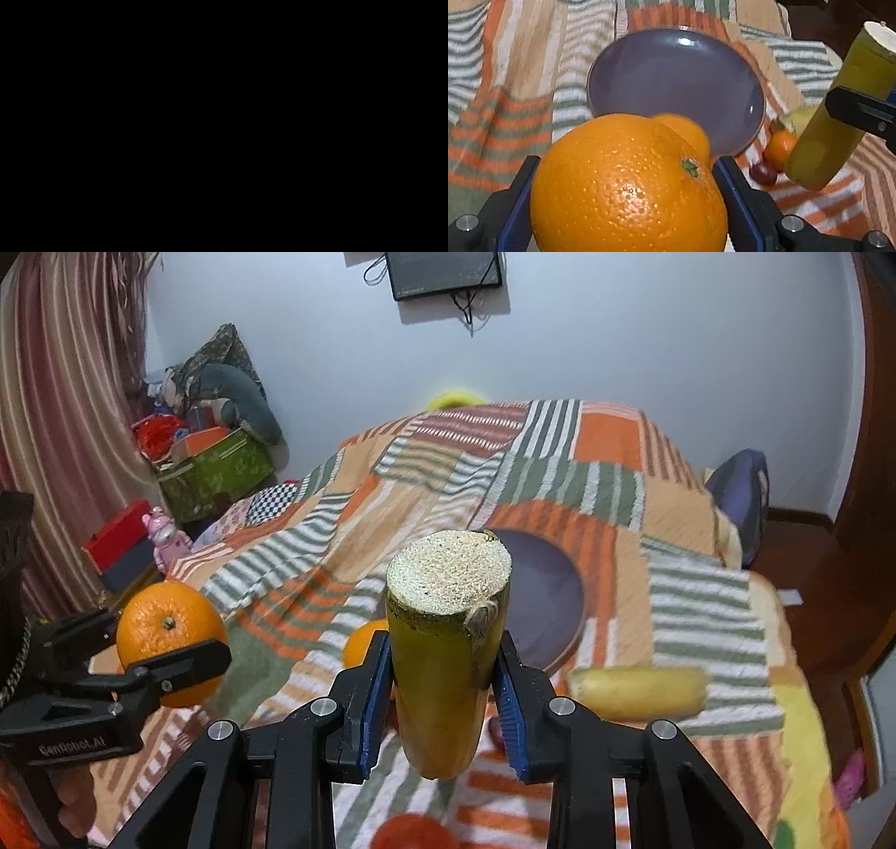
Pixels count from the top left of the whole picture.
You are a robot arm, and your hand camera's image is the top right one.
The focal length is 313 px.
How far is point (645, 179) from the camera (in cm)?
7.8
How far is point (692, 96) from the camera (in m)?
0.338
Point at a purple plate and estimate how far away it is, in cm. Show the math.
Position in the image: (672, 78)
Edges: (597, 57), (764, 114)
Apparent size = sqrt((764 - 597)^2 + (114 - 57)^2) = 176 px
Physical size: about 19.5 cm
Depth = focal length * physical size / apparent size = 313 * 19.5 / 176 = 34.7 cm
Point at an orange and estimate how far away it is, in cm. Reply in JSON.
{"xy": [628, 216], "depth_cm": 7.2}
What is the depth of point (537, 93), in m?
0.333
